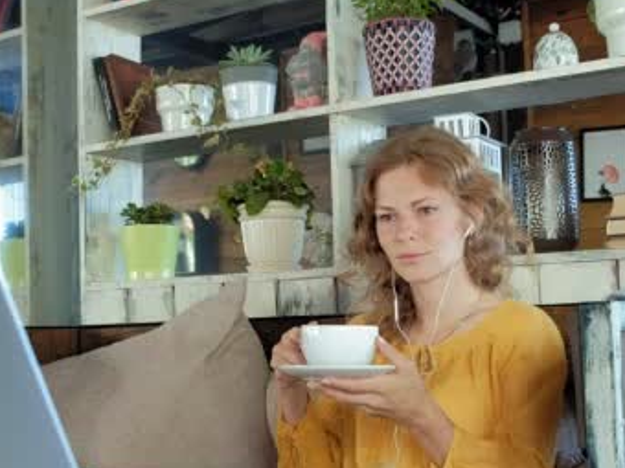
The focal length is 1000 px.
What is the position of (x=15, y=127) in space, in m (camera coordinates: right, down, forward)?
(-0.86, -0.31, 2.90)

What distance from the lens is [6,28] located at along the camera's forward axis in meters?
2.91

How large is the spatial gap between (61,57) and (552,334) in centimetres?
189

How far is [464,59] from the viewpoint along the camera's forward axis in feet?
14.8

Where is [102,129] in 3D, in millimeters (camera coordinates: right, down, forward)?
(-532, -265, 2523)

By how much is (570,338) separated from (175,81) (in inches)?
47.8

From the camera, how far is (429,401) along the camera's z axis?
4.27 ft

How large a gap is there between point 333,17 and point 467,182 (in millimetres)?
642

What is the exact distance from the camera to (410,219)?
1.59 metres

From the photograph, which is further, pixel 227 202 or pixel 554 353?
pixel 227 202

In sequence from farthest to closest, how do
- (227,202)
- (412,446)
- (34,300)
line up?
1. (34,300)
2. (227,202)
3. (412,446)

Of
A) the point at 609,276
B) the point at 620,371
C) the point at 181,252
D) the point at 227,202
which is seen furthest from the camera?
the point at 181,252

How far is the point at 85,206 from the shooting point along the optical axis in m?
2.48

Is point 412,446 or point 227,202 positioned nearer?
point 412,446

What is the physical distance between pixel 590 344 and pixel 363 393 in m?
0.28

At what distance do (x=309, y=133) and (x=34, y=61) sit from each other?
941 mm

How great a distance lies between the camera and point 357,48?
2.15m

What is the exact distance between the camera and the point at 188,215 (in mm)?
4267

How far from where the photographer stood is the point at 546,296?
6.08ft

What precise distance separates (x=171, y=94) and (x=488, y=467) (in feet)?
4.38

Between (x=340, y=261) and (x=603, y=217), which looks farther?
(x=603, y=217)

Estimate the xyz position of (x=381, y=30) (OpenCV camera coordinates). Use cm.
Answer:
(14, -41, 202)

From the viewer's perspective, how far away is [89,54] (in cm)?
252
